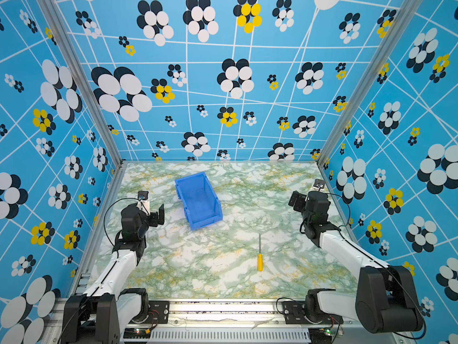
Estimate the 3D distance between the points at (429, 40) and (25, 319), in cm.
150.8
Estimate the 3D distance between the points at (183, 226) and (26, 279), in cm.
55.9
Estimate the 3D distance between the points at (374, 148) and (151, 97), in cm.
97.1
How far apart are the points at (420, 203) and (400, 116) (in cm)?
31.3
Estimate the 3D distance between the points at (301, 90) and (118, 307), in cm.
105.4
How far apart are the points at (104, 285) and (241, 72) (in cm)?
88.5
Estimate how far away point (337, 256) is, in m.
0.56
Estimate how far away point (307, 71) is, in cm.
87.7
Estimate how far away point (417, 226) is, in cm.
69.5
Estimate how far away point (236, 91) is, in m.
0.95
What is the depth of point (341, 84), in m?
0.91
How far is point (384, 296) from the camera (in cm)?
41.7
